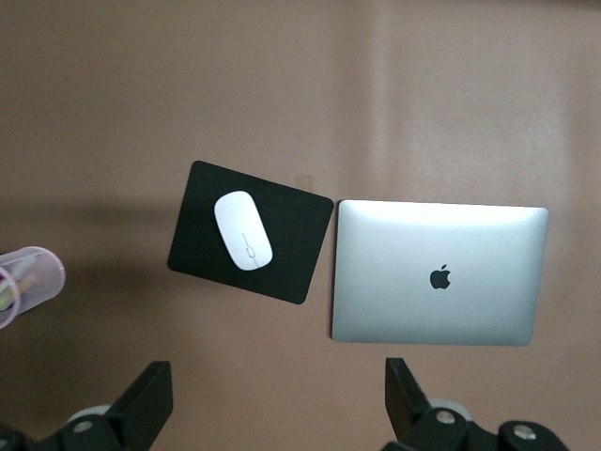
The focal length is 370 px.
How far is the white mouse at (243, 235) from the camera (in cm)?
51.3
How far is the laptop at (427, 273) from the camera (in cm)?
54.9
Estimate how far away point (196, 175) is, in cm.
50.9
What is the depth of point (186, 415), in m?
0.56
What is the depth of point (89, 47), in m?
0.48
